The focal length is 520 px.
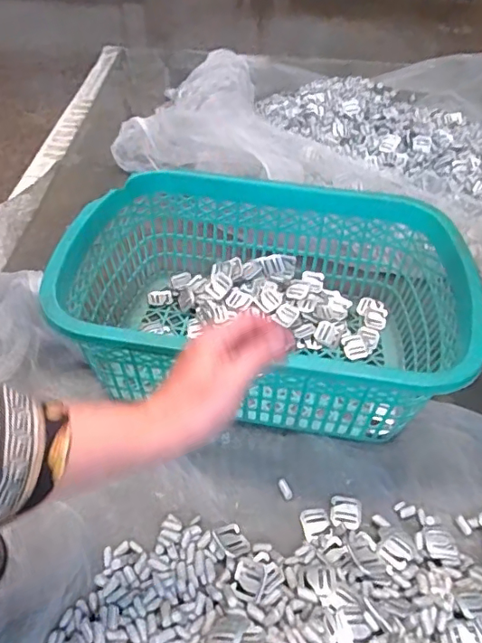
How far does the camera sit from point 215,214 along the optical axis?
29.27 inches

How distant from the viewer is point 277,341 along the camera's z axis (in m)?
0.372

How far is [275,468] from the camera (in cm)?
57.7

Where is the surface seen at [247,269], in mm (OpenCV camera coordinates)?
(9, -73, 751)

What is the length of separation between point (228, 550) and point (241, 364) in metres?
0.239

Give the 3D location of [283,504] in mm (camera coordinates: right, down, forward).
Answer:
(45, 192, 544)

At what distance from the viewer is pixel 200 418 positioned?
32.9cm

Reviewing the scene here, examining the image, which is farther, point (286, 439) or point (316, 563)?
point (286, 439)

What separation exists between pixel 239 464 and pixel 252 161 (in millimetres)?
526

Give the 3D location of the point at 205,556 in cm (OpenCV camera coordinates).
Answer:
(-3.4, 22.6, 49.7)

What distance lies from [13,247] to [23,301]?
0.827 feet

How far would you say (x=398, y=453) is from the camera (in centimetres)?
59.8

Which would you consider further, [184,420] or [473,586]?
[473,586]

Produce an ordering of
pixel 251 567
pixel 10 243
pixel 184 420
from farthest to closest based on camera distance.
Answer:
1. pixel 10 243
2. pixel 251 567
3. pixel 184 420

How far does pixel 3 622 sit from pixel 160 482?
7.27 inches

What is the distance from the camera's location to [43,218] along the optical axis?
922 mm

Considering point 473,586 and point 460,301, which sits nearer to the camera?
point 473,586

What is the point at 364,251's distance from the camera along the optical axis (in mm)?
743

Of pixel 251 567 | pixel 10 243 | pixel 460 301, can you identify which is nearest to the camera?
pixel 251 567

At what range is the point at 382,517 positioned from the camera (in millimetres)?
531

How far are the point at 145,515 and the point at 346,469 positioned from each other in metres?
0.220

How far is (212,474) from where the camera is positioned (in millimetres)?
564

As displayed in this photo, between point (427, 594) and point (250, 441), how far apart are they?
23.3 centimetres
